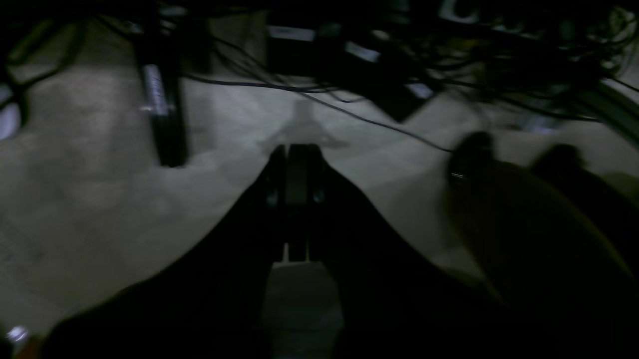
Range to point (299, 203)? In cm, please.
8.6

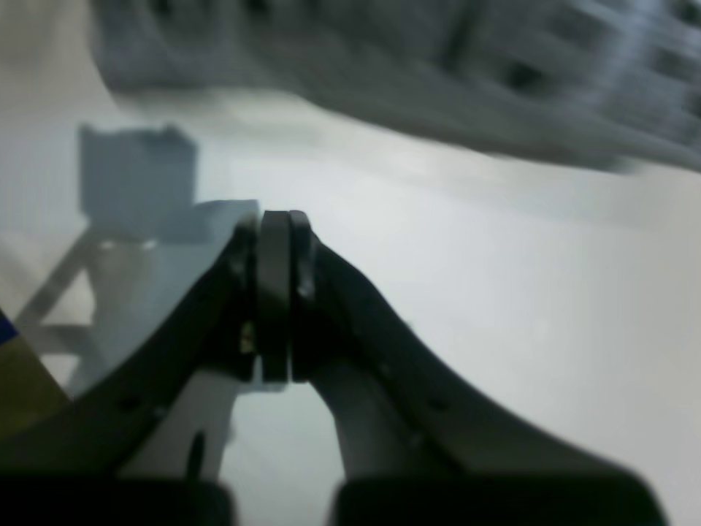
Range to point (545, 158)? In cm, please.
15.9

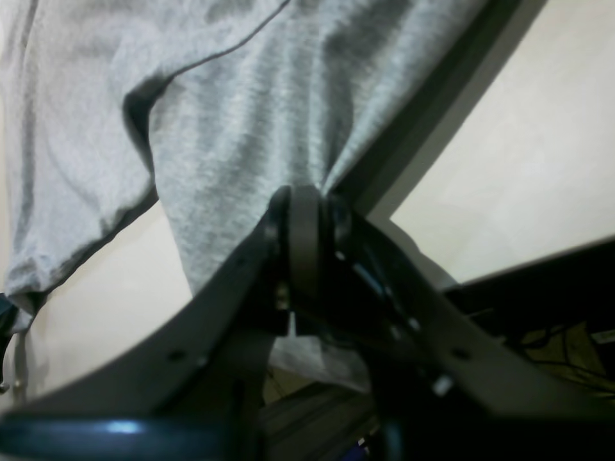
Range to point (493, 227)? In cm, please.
8.4

